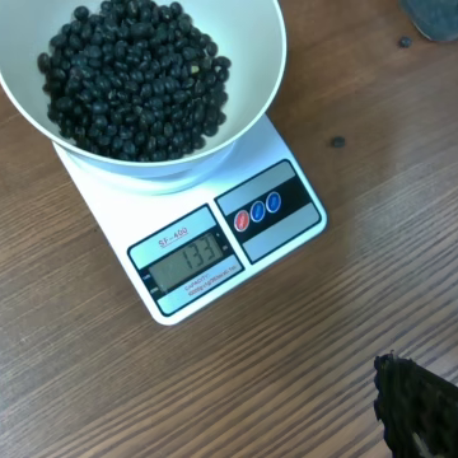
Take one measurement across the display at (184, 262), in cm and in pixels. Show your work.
Real span ≈ 5.2 cm
Edge pixels: (155, 281), (217, 243)
Apparent span = √((217 - 155)² + (281 - 243)²) = 73 px
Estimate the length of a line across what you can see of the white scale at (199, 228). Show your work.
Real span ≈ 15.0 cm
Edge pixels: (107, 238), (280, 138)
Apparent span = √((280 - 107)² + (238 - 138)²) = 200 px
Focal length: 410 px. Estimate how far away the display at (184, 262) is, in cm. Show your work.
Distance from the camera = focal length × real span / apparent span = 410 × 5.2 / 73 = 29.2 cm
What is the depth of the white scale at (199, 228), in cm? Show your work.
Distance from the camera = focal length × real span / apparent span = 410 × 15.0 / 200 = 30.8 cm
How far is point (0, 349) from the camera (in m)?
0.282
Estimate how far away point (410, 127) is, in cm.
36.2
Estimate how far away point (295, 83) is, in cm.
35.6
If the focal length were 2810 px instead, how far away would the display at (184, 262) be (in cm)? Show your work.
Distance from the camera = focal length × real span / apparent span = 2810 × 5.2 / 73 = 200.2 cm
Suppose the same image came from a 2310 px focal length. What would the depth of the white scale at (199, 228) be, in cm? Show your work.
Distance from the camera = focal length × real span / apparent span = 2310 × 15.0 / 200 = 173.2 cm
